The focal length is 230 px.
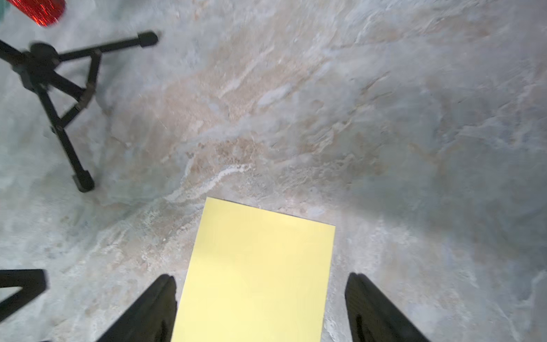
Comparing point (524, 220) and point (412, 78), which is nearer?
point (524, 220)

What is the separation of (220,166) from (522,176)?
9.22 inches

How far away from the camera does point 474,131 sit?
19.0 cm

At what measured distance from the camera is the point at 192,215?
8.84 inches

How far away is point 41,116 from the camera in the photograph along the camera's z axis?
307 millimetres

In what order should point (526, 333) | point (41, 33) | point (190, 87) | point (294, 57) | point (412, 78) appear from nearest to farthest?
point (526, 333), point (412, 78), point (294, 57), point (190, 87), point (41, 33)

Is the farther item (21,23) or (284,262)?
(21,23)

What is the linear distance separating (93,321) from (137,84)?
24.3cm

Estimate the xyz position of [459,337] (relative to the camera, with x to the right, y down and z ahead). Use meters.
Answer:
(0.120, 0.101, 0.166)

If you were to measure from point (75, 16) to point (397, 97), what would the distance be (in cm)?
48.3

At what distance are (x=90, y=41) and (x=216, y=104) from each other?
0.812 ft

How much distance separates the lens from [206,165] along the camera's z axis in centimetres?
23.4

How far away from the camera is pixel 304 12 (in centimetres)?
25.2

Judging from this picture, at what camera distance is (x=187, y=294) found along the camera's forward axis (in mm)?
204

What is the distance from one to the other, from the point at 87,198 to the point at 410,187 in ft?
1.064

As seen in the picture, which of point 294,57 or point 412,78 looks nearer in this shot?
point 412,78

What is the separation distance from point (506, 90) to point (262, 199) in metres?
0.208

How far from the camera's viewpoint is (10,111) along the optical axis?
330 mm

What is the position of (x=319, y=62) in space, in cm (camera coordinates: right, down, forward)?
(4.5, -10.1, 23.1)

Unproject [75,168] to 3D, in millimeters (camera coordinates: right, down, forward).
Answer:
(-214, -3, 238)

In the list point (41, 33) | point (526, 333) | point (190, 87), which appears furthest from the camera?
point (41, 33)

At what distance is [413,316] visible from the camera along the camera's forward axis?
0.173 meters

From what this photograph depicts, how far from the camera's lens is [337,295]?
18.4 cm
